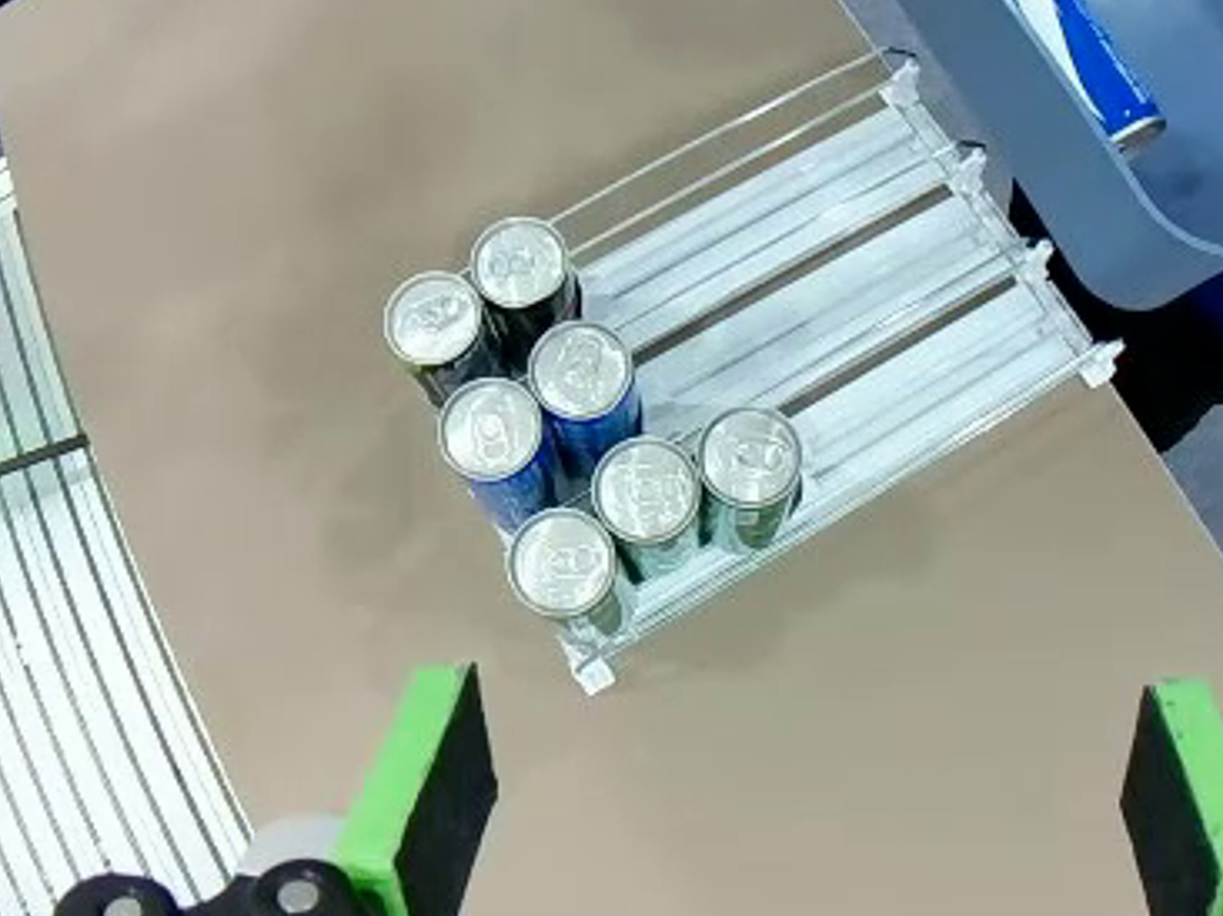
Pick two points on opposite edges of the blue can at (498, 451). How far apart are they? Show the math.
Physical span ≈ 4.7 cm
Edges: (462, 477), (541, 421)
Span in the image = √((541 − 462)² + (477 − 421)²) = 97 px
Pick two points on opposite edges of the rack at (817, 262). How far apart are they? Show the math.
Physical span ≈ 26.1 cm
Edges: (638, 171), (847, 513)
Span in the image = √((847 − 638)² + (513 − 171)²) = 401 px
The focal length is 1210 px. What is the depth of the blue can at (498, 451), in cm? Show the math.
Depth = focal length × physical span / span in the image = 1210 × 4.7 / 97 = 58.6 cm
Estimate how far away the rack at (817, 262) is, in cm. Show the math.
Depth = focal length × physical span / span in the image = 1210 × 26.1 / 401 = 78.8 cm
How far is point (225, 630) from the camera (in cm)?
66.8
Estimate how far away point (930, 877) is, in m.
0.649
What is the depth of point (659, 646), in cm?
68.4
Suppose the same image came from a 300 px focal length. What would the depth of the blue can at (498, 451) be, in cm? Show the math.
Depth = focal length × physical span / span in the image = 300 × 4.7 / 97 = 14.5 cm
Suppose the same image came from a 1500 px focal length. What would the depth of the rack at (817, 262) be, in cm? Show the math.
Depth = focal length × physical span / span in the image = 1500 × 26.1 / 401 = 97.6 cm
